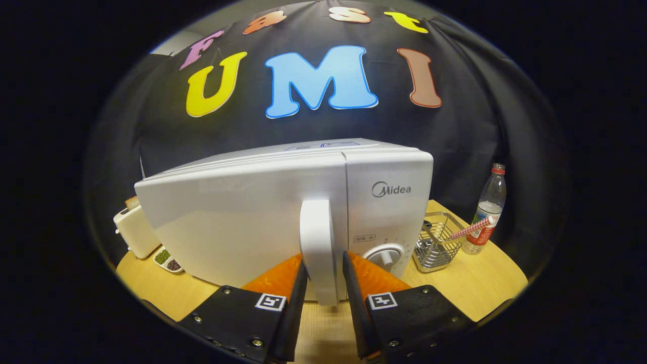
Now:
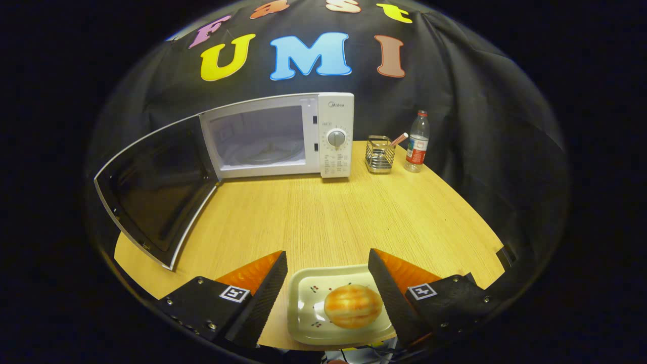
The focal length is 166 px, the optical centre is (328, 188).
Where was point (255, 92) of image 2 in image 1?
[248, 137]
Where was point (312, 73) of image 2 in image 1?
[323, 105]
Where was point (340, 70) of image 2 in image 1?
[362, 100]
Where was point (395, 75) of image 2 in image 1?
[432, 105]
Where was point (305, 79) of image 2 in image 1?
[314, 115]
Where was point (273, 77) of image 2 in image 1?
[269, 113]
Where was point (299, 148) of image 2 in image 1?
hidden
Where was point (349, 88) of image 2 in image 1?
[376, 127]
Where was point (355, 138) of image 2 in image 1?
hidden
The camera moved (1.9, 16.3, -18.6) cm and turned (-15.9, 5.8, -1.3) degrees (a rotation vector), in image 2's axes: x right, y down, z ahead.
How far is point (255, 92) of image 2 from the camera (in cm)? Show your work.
Match in image 1: (248, 137)
Lens distortion: too large to triangulate
Depth ~ 56.3 cm
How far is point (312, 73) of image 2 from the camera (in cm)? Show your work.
Match in image 1: (323, 105)
Lens distortion: too large to triangulate
Depth ~ 52.6 cm
